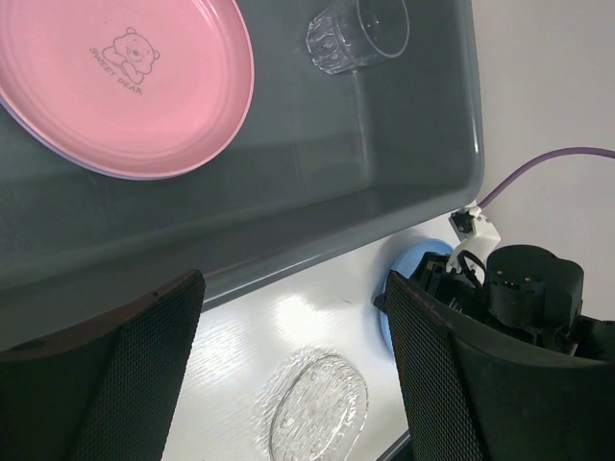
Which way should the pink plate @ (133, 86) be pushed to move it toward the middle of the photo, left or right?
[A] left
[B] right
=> B
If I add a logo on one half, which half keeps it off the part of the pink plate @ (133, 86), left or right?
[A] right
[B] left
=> A
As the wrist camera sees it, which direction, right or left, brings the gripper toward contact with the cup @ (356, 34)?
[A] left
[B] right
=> B
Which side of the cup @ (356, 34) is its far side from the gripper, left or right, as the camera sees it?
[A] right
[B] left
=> A
